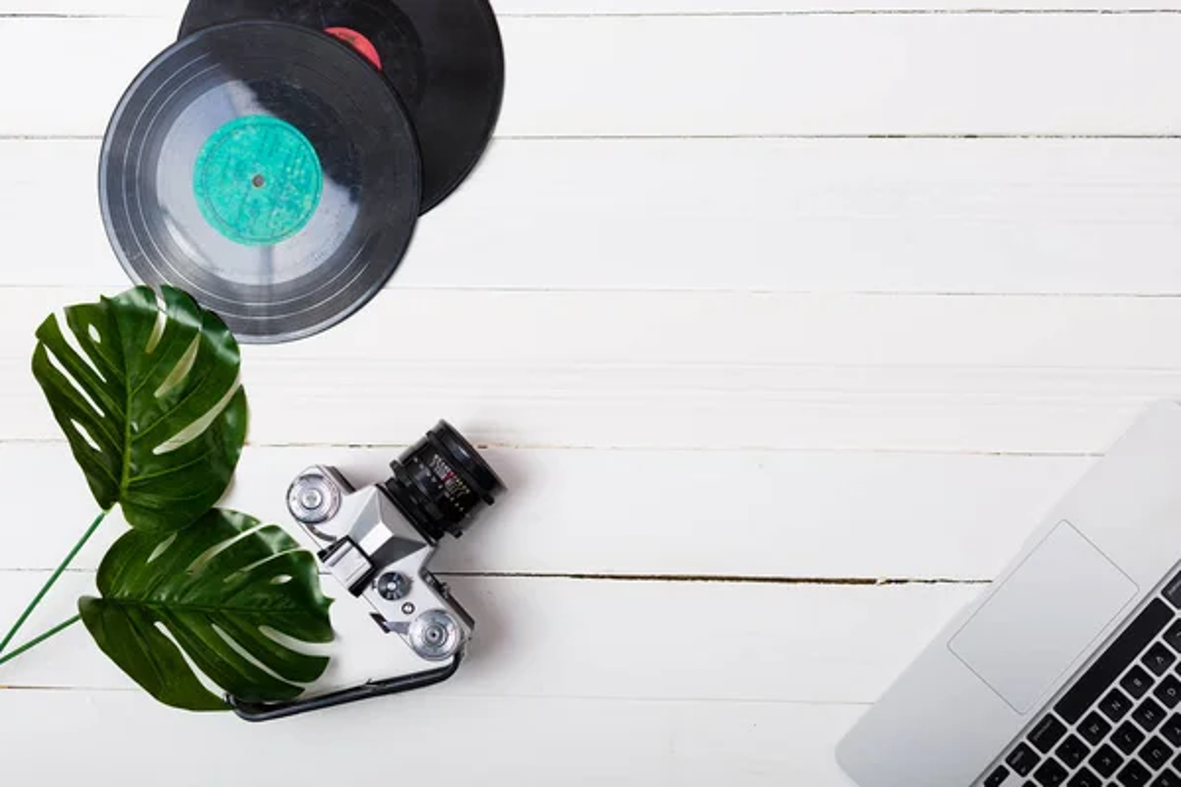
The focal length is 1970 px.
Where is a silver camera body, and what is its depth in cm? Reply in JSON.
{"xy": [382, 561], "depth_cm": 108.4}
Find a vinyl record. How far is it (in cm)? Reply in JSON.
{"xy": [260, 180], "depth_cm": 113.5}
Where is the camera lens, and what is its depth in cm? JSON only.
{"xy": [443, 483], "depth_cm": 107.6}
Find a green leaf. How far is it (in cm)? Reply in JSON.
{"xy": [211, 612], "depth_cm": 108.3}
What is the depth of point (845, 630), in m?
1.130
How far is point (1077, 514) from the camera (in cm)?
107.8
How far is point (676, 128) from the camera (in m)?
1.133
